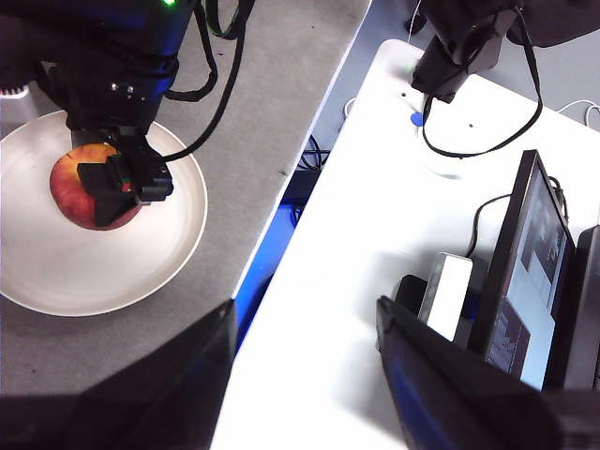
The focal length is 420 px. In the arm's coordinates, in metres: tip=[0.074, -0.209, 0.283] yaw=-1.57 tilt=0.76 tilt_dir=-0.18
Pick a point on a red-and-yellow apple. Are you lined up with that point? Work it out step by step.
Red-and-yellow apple: at (76, 203)
Going straight down, the gripper lands at: (254, 371)
Error right in the image ≈ -0.155 m
Error up in the image ≈ 0.125 m
Image right, in the arm's axes = (cos(yaw), sin(yaw)) = (cos(-1.57), sin(-1.57)) = (0.001, -1.000)
Image up, in the arm's axes = (-sin(yaw), cos(yaw)) = (1.000, 0.001)
Move = error right × image right + error up × image up = -0.155 × (0.001, -1.000) + 0.125 × (1.000, 0.001) = (0.125, 0.155) m
Target = tip + move = (0.074, -0.209) + (0.125, 0.155) = (0.199, -0.054) m
Length of the move = √(0.125² + 0.155²) = 0.199 m
Lined up (within 0.02 m)? 0.199 ≥ 0.02, so no
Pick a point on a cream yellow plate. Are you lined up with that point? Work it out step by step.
Cream yellow plate: at (63, 269)
Going straight down, the gripper lands at: (254, 371)
Error right in the image ≈ -0.173 m
Error up in the image ≈ 0.083 m
Image right, in the arm's axes = (cos(yaw), sin(yaw)) = (cos(-1.57), sin(-1.57)) = (0.001, -1.000)
Image up, in the arm's axes = (-sin(yaw), cos(yaw)) = (1.000, 0.001)
Move = error right × image right + error up × image up = -0.173 × (0.001, -1.000) + 0.083 × (1.000, 0.001) = (0.083, 0.173) m
Target = tip + move = (0.074, -0.209) + (0.083, 0.173) = (0.157, -0.036) m
Length of the move = √(0.083² + 0.173²) = 0.192 m
Lined up (within 0.02 m)? 0.192 ≥ 0.02, so no
